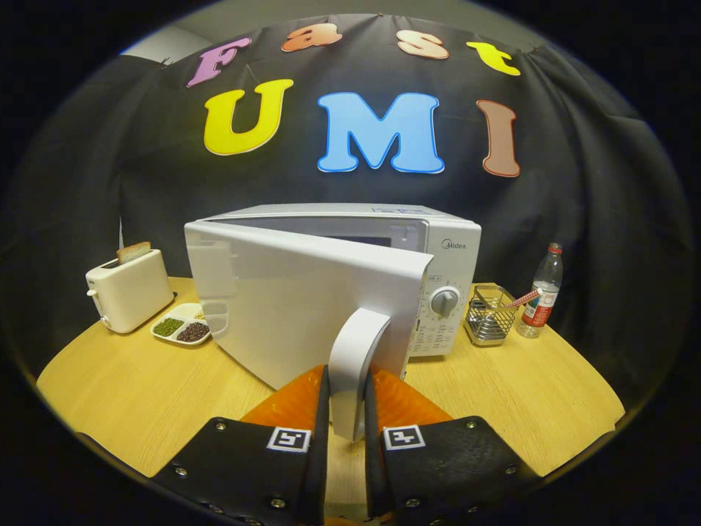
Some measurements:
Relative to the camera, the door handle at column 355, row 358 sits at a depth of 4.5 in.
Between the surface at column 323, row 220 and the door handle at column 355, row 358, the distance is 8.0 in.
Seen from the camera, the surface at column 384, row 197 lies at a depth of 24.6 in.
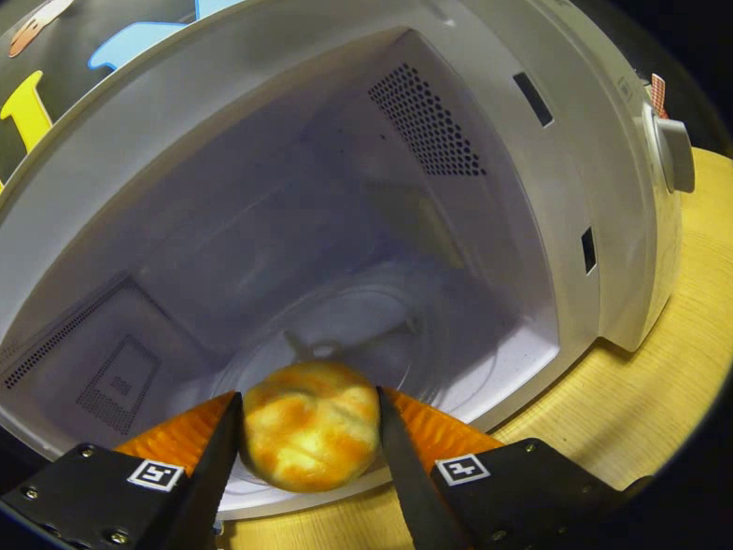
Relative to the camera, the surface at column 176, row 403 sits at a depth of 8.4 in.
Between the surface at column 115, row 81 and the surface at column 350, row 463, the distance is 6.6 in.
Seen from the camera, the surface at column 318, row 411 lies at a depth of 4.0 in.
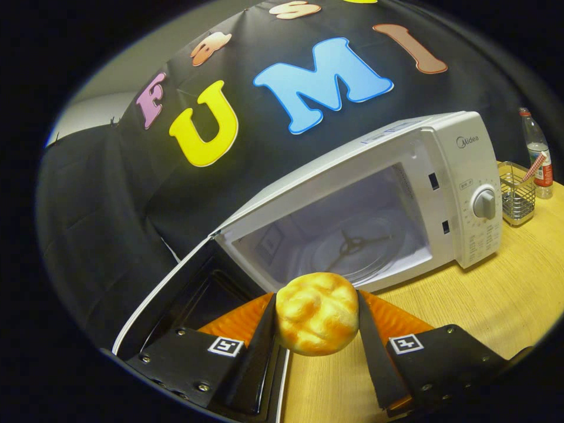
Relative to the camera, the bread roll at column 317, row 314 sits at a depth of 4.0 in.
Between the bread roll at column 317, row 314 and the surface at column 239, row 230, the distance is 6.6 in.
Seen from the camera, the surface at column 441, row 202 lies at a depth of 6.2 in.
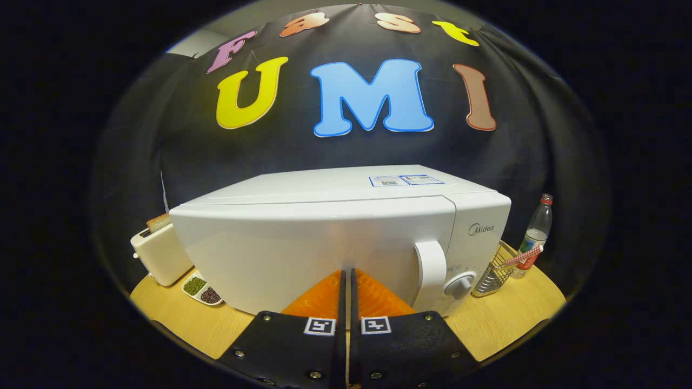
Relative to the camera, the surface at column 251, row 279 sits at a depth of 5.9 in.
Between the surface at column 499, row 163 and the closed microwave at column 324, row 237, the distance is 23.8 in.
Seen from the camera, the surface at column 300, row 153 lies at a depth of 19.4 in.
